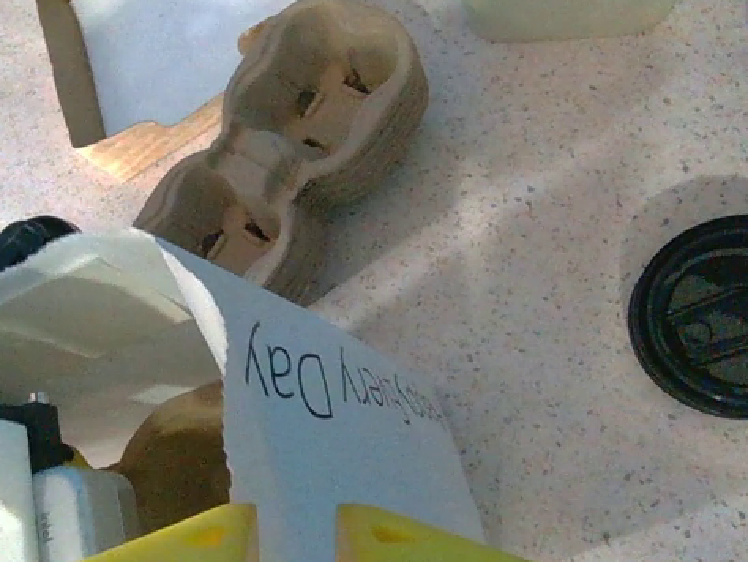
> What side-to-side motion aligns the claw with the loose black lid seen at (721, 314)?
right by 20.0 cm
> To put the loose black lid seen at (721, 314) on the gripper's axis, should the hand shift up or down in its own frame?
down
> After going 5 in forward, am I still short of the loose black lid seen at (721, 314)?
yes
